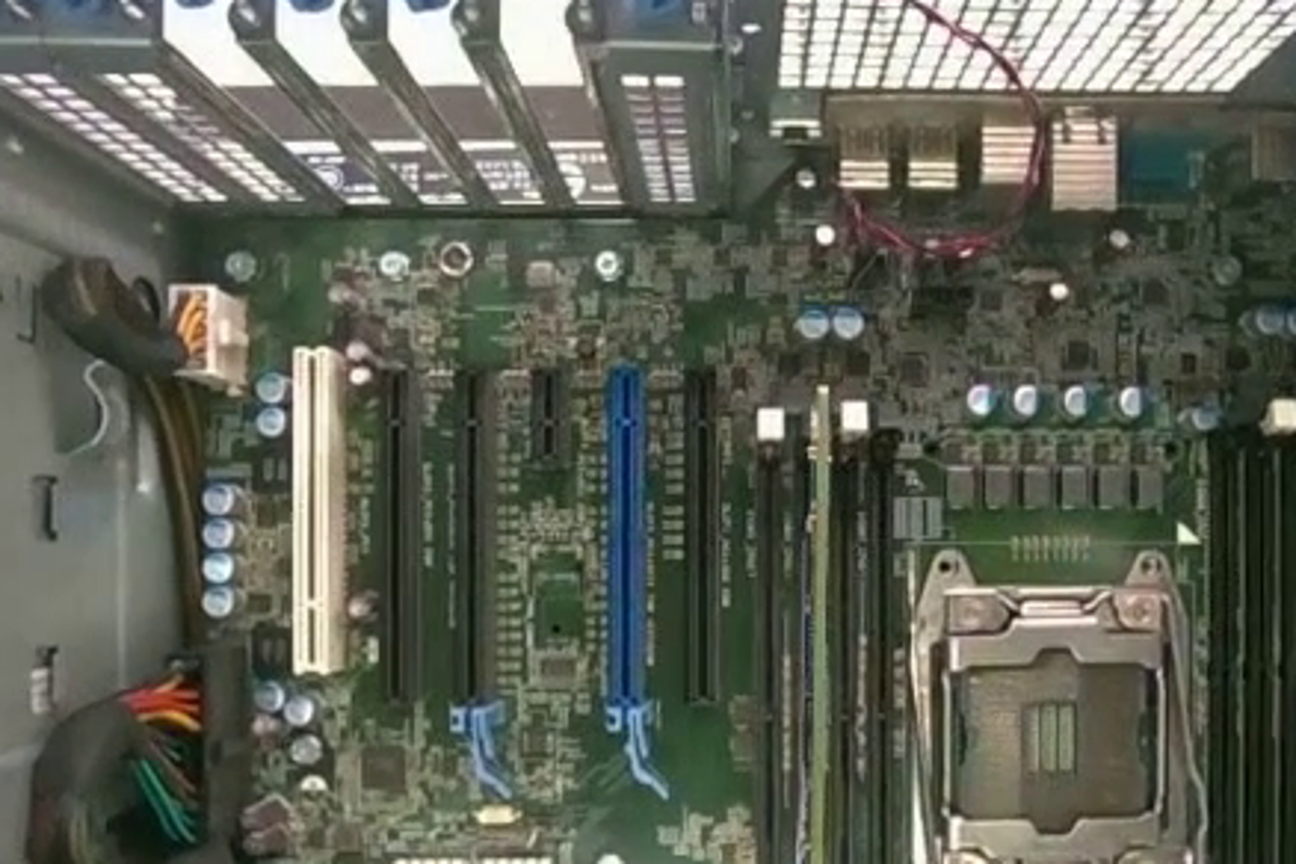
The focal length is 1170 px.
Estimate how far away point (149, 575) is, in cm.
30.2
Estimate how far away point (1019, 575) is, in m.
0.320
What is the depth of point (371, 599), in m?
0.312
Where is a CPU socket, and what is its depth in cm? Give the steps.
Location: (1048, 693)
Endpoints: (915, 738), (1190, 738)
Apparent size = 1190 - 915 = 275 px
Real size: about 7.6 cm
Depth = focal length * real size / apparent size = 1170 * 7.6 / 275 = 32.3 cm
